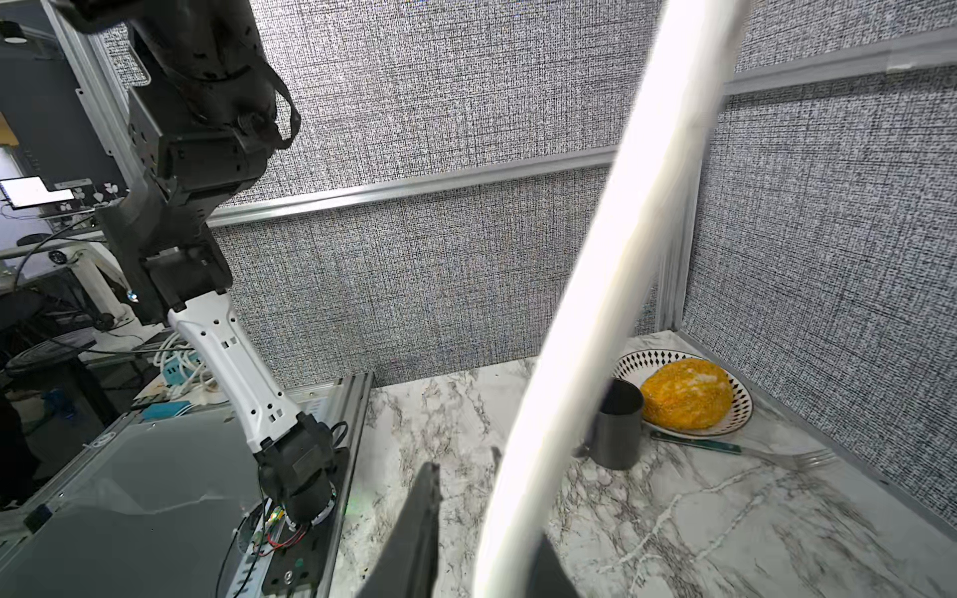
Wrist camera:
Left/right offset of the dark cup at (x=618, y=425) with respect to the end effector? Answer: right by 207 mm
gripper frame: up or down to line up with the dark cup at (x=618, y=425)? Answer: down
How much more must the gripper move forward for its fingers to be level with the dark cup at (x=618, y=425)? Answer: 276 mm
